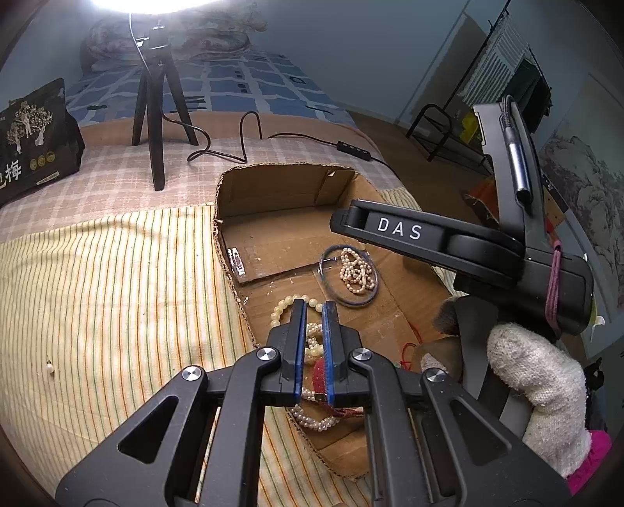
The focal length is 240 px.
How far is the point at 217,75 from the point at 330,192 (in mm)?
657

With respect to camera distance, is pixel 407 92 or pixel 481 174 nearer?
pixel 407 92

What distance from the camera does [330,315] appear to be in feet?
0.347

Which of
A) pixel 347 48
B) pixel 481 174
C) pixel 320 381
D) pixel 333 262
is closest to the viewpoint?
pixel 320 381

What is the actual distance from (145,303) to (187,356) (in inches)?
2.36

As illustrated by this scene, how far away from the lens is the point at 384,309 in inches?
9.56

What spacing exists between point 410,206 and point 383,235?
0.308 metres

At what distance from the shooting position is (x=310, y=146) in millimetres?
405

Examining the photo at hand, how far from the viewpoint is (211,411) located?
0.061 m

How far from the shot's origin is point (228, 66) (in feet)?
2.177

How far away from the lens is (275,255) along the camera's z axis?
0.236 metres

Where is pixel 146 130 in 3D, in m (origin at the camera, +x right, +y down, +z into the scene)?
(-0.283, -0.198, 0.300)

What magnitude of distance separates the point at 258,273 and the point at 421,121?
2256 millimetres

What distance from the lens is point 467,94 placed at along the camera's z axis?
122.7cm

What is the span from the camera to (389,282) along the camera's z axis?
260mm

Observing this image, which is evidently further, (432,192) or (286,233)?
(432,192)

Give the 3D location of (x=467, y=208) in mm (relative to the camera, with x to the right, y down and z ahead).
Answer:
(1019, -248, 1336)

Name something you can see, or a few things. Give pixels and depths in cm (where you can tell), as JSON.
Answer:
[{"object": "pearl strands", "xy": [312, 343]}, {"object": "striped cloth", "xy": [116, 281], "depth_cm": 16.6}]
